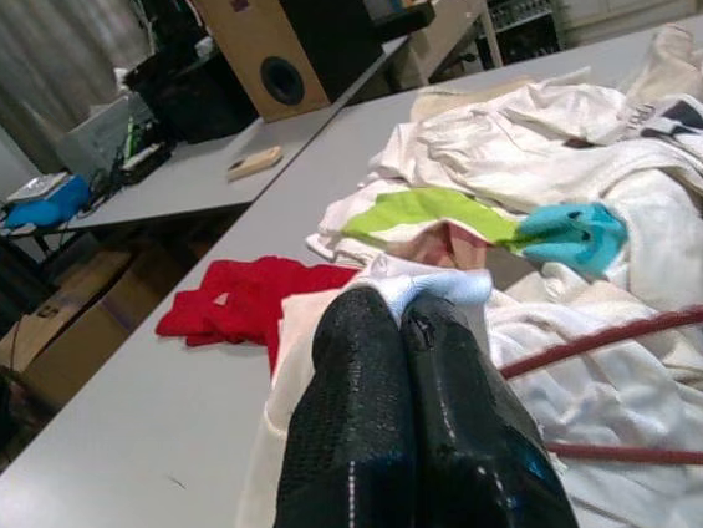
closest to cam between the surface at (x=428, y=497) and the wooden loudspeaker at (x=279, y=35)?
the surface at (x=428, y=497)

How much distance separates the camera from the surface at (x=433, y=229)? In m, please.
around 0.390 metres

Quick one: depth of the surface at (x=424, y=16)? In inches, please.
around 46.6 inches

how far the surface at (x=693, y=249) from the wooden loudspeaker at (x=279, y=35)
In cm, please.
around 91.4 centimetres

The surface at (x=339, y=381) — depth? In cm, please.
around 6.7 centimetres

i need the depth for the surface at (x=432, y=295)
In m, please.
around 0.093 metres

